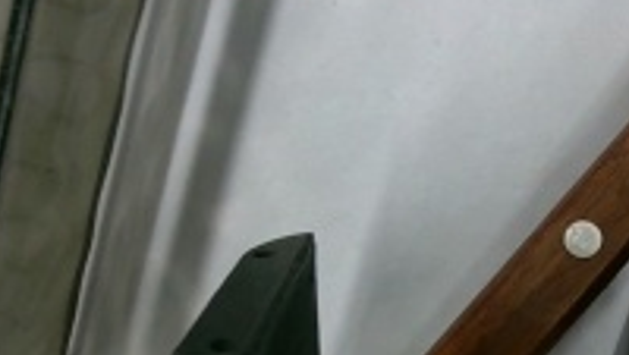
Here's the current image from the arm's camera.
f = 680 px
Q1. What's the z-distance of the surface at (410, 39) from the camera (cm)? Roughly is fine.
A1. 12 centimetres

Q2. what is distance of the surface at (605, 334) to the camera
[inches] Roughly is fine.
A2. 4 inches

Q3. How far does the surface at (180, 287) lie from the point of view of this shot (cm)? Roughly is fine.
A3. 13 centimetres

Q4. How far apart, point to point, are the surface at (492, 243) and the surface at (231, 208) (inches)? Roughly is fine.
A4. 2 inches

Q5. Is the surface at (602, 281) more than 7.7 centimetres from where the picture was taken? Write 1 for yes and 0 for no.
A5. 1

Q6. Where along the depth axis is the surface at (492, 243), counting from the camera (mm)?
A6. 116 millimetres

